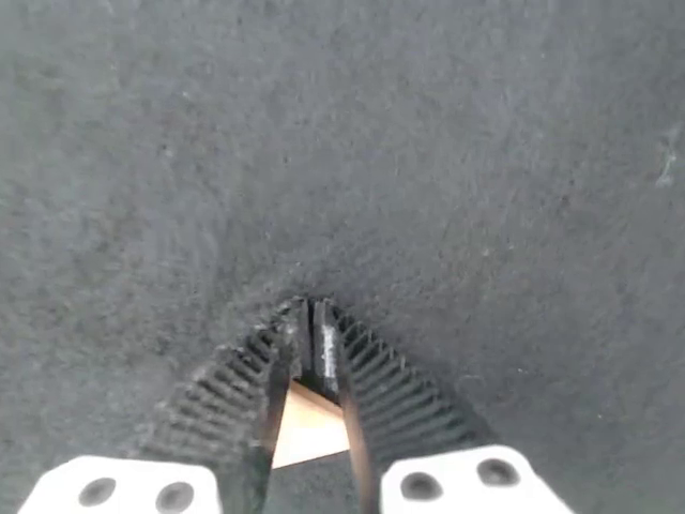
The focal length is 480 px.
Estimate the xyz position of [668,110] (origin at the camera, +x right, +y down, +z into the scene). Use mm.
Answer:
(78, -33, 115)

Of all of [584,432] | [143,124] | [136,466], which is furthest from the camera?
[584,432]

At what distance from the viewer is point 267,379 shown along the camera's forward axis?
3.85 inches

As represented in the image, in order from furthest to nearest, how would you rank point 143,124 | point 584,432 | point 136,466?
1. point 584,432
2. point 143,124
3. point 136,466

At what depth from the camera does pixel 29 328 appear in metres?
0.11

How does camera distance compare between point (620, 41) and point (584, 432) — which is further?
point (584, 432)

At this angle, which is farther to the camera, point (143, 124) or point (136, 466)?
point (143, 124)

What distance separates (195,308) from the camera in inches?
4.50

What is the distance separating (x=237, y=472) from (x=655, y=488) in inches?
4.98

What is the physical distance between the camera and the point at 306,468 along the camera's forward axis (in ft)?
0.41

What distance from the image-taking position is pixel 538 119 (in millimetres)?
112

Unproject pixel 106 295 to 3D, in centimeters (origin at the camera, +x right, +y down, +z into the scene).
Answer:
(-5.3, 1.0, 11.2)

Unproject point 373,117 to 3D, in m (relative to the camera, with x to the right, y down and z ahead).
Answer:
(0.008, -0.030, 0.108)

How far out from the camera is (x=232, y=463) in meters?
0.08

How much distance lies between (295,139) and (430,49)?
3.5cm

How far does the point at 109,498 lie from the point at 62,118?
0.245ft

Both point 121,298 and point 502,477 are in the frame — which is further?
point 121,298

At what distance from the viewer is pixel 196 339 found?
11.6cm

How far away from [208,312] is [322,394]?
0.03 metres

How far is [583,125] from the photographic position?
0.11 m

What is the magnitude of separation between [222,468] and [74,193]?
6.7 cm

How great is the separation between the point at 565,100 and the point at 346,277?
2.55 inches

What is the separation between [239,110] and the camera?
10.5 cm
